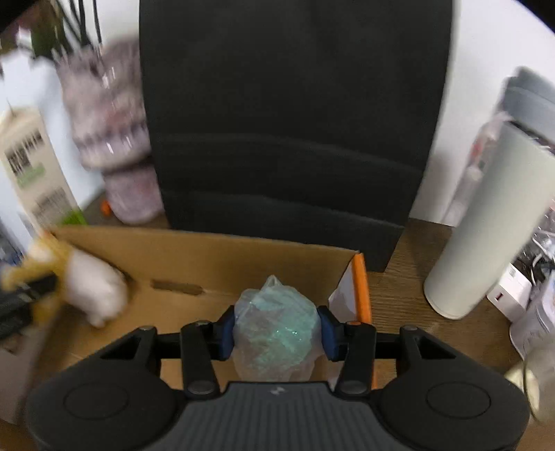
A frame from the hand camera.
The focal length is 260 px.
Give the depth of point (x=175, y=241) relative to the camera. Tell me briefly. 0.196 m.
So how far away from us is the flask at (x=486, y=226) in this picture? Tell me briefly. About 0.153 m from the camera.
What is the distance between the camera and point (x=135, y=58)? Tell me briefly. Point (x=135, y=58) sits about 0.178 m away.
